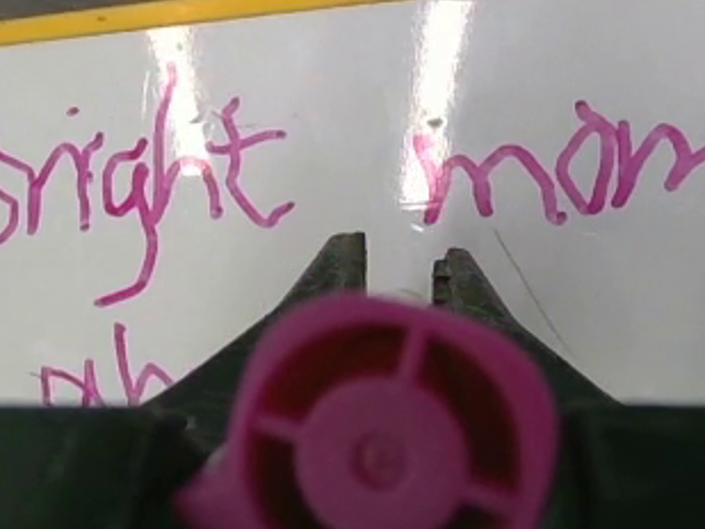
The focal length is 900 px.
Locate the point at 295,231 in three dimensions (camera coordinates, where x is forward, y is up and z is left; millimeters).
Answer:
(206, 8, 13)

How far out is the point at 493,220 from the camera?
190mm

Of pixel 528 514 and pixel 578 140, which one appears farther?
pixel 578 140

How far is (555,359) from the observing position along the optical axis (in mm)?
97

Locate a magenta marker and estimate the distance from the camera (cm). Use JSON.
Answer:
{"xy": [373, 461], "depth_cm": 5.1}

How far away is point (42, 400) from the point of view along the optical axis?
9.86 inches

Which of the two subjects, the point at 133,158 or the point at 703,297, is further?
the point at 133,158

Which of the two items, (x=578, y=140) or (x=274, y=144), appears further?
(x=274, y=144)

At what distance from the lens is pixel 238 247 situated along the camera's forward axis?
21.3 centimetres

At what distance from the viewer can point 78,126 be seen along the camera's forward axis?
21.3cm

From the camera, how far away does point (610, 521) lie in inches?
1.45

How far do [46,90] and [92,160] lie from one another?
0.064ft

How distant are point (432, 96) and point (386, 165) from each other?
0.019 metres

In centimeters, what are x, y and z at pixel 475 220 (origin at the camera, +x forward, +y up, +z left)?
(19.1, 1.0, -2.7)

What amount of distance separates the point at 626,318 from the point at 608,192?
1.10 inches

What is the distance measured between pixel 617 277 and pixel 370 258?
2.13 inches

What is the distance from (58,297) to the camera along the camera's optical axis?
0.771ft

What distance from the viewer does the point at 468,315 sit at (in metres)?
0.107
